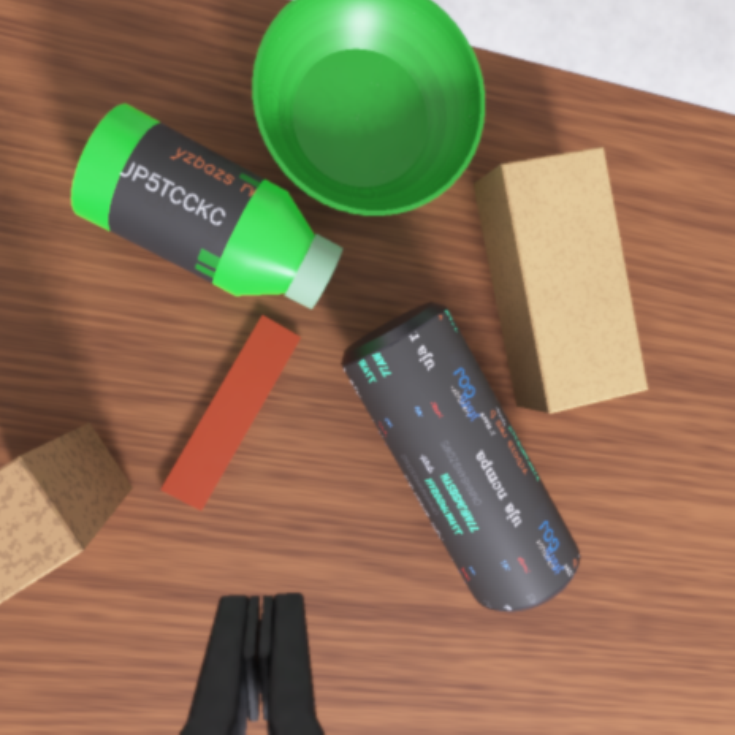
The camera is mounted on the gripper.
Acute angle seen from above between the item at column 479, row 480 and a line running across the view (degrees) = 60
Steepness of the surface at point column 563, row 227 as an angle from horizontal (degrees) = 0
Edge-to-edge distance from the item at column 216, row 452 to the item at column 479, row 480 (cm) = 2.3
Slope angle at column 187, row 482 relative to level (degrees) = 0
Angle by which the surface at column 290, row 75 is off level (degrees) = 43
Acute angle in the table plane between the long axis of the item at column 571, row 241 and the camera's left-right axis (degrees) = 78
